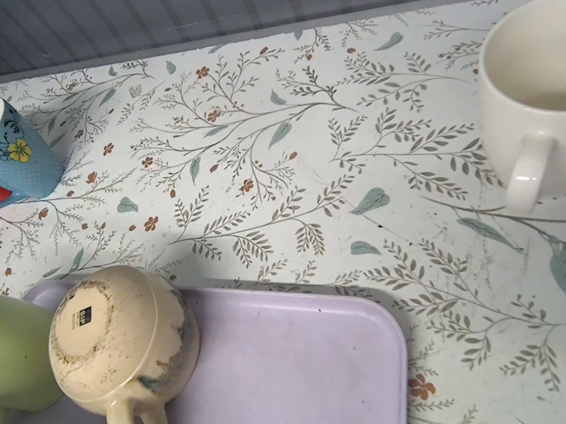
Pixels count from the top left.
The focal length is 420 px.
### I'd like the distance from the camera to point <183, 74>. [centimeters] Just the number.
51.2

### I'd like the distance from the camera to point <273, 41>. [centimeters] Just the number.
48.2

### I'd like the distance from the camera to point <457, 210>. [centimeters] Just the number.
32.2

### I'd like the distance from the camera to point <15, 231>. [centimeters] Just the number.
48.6

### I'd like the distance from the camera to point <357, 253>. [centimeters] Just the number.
33.0

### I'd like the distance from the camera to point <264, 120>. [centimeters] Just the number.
43.0

